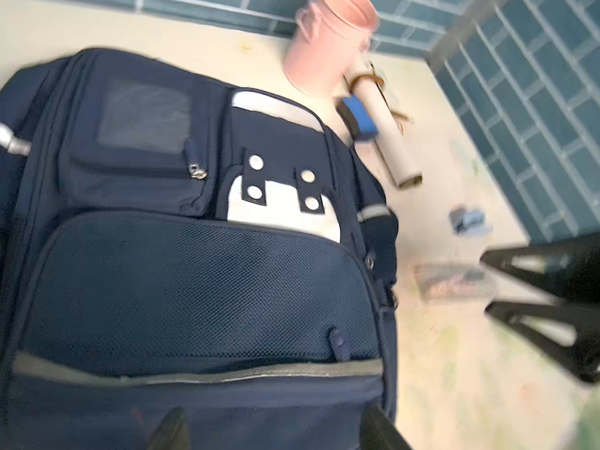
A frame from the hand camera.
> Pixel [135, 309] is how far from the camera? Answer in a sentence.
That's 20.0 centimeters.
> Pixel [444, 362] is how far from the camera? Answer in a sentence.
That's 42.8 centimeters.
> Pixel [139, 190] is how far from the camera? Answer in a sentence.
That's 24.6 centimeters.
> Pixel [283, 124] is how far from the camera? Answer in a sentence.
That's 36.6 centimeters.
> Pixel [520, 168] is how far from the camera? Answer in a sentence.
That's 71.4 centimeters.
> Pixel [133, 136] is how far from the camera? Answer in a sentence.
That's 27.1 centimeters.
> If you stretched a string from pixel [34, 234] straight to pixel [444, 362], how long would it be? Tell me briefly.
approx 45.6 centimeters
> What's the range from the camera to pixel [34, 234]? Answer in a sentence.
I'd estimate 20.7 centimeters.
